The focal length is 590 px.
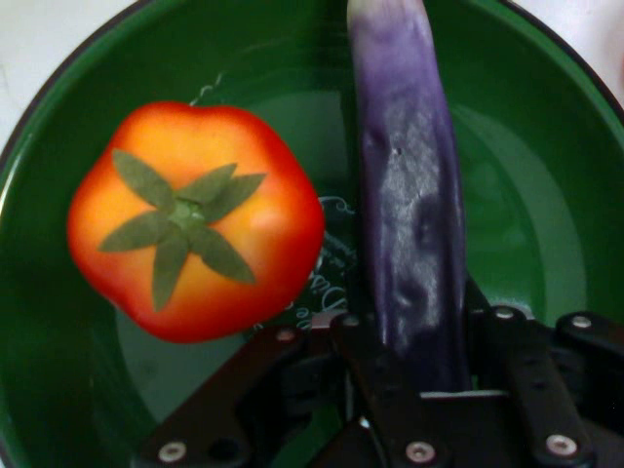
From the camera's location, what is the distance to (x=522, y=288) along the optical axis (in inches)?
8.02

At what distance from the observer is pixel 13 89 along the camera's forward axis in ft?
0.707

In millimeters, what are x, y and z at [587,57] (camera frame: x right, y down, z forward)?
(102, -65, 220)

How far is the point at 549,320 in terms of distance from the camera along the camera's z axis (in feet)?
0.662

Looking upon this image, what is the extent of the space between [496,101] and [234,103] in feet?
0.300

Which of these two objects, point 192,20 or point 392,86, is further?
point 192,20

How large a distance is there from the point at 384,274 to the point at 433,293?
0.046 feet

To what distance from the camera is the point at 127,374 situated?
0.201 m

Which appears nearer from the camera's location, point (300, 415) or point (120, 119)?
point (300, 415)

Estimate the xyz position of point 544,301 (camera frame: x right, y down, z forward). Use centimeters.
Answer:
(7.9, 2.3, 20.3)

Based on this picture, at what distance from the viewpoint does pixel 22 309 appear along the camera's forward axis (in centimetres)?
18.8

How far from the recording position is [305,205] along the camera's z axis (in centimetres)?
15.7

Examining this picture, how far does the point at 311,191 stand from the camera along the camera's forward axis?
0.163 metres

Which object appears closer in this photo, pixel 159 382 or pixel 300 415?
pixel 300 415

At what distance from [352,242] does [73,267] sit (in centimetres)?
9.5

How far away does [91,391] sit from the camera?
0.650 feet

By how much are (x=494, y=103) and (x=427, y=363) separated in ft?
0.312

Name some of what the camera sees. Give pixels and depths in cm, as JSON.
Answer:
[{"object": "purple eggplant", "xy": [409, 214], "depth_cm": 16.5}]
